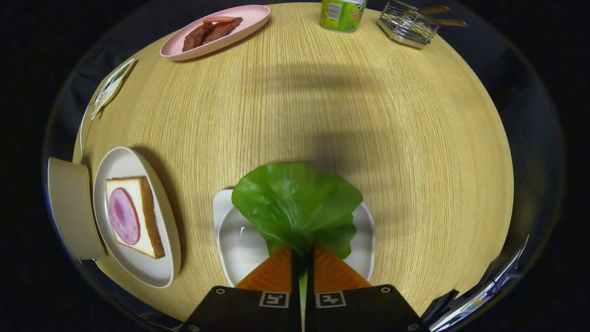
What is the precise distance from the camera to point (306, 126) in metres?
0.17

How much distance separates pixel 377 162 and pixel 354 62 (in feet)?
0.50

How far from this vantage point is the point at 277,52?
19.4 cm

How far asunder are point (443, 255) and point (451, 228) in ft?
0.13

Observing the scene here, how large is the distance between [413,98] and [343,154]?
0.13 m

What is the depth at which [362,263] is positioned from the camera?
0.455ft

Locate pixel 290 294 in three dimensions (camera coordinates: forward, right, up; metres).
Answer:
(0.064, -0.003, -0.071)

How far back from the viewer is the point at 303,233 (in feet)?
0.43

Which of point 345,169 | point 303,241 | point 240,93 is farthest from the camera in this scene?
point 240,93

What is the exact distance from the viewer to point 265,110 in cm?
17.6

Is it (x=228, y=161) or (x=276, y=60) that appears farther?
(x=276, y=60)

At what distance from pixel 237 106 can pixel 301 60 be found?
0.10 metres

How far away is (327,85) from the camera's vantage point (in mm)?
179

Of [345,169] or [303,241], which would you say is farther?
[345,169]

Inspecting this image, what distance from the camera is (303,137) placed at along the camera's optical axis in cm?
16.8

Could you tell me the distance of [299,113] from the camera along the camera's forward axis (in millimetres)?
173

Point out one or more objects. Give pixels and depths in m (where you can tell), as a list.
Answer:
- white plate [129, 164]
- wire toaster rack [407, 23]
- beige box [71, 206]
- pink plate [256, 16]
- white tray [233, 242]: 0.148 m
- green leaf [296, 205]

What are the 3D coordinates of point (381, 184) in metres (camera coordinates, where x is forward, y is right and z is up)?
(0.156, 0.083, -0.020)
